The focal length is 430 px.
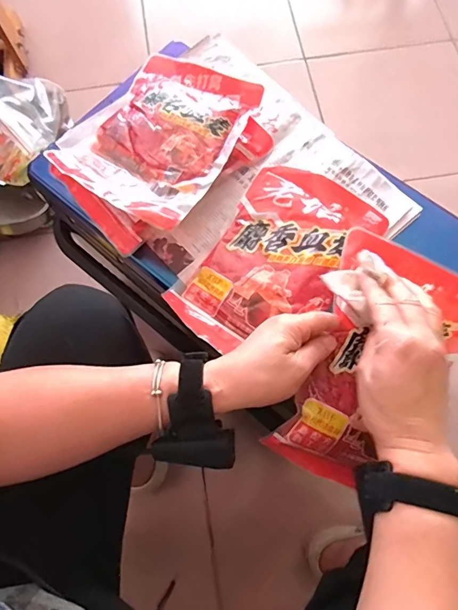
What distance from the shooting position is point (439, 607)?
27.0 cm

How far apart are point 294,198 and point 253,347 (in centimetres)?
22.6

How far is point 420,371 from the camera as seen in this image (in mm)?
326

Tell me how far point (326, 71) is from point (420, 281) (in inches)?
33.96

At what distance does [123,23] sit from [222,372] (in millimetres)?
1358

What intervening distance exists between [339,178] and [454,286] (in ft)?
0.62

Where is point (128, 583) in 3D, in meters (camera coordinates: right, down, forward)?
(-0.156, 0.434, 0.662)

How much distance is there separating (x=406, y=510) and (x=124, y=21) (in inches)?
58.34

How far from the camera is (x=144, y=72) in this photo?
567mm

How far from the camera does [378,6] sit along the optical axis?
5.629 feet

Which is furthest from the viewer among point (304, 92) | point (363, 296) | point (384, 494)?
point (304, 92)

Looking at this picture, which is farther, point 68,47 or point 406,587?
point 68,47

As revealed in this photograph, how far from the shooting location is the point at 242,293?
47.8 cm

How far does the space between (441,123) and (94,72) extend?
41.57 inches

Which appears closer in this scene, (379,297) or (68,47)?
(379,297)

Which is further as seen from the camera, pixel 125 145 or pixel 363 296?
pixel 125 145

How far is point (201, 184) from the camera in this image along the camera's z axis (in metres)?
0.49

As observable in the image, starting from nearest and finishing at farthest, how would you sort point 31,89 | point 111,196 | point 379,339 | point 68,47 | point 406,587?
point 406,587, point 379,339, point 111,196, point 31,89, point 68,47

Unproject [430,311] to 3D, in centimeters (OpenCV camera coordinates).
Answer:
(17.3, 0.6, 36.6)

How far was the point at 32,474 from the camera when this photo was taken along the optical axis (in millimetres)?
341

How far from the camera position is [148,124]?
51.0 cm

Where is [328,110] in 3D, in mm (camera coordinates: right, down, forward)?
(252, -493, 1078)

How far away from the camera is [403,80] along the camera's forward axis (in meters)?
1.04
